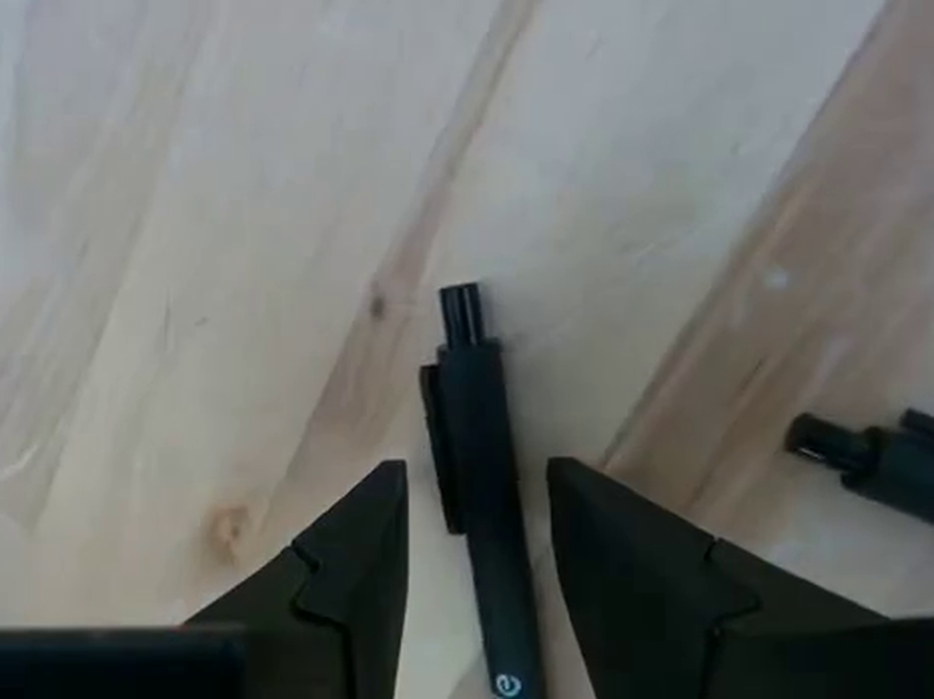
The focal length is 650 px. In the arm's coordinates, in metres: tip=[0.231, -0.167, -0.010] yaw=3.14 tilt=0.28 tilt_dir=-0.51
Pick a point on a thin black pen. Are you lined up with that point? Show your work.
Thin black pen: pixel (480, 525)
Where the gripper would land: (473, 481)
Gap right in the image ≈ 0.002 m
Gap up in the image ≈ -0.007 m
Image right, in the arm's axes = (cos(yaw), sin(yaw)) = (cos(3.14), sin(3.14)) = (-1.000, 0.002)
Image up, in the arm's axes = (-sin(yaw), cos(yaw)) = (-0.002, -1.000)
Move = gap right × image right + gap up × image up = 0.002 × (-1.000, 0.002) + (-0.007) × (-0.002, -1.000) = (-0.002, 0.007) m
New position = tip + move = (0.231, -0.167) + (-0.002, 0.007) = (0.229, -0.160) m
Length of the move = √((-0.002)² + 0.007²) = 0.007 m
Lined up (within 0.02 m)? 0.007 < 0.02, so yes
